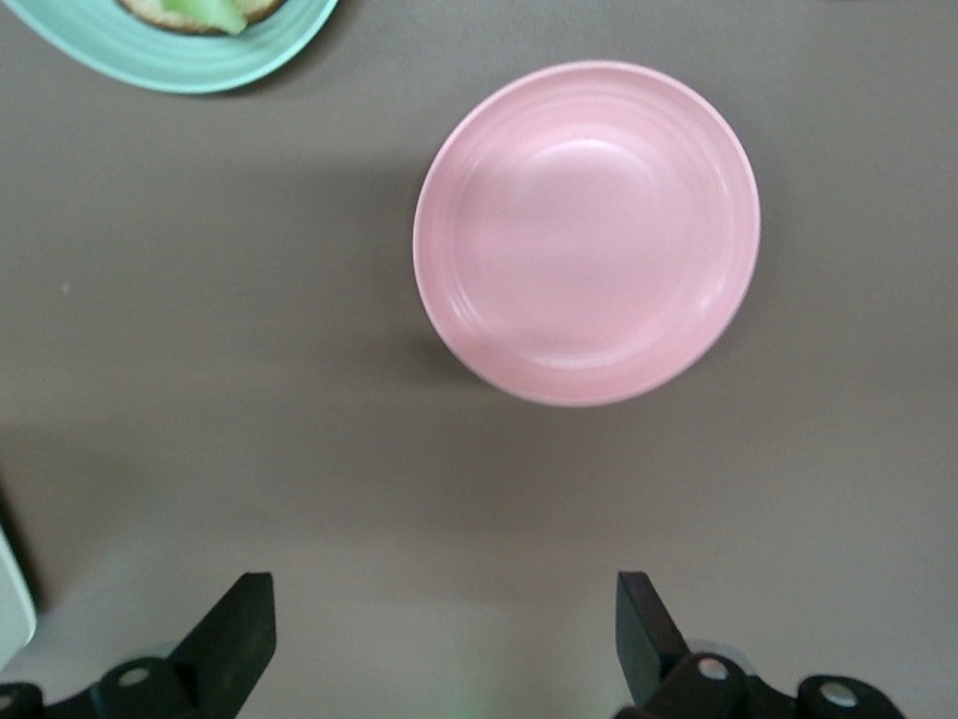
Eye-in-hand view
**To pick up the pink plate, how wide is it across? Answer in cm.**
19.7

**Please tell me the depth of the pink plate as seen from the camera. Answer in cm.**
34.9

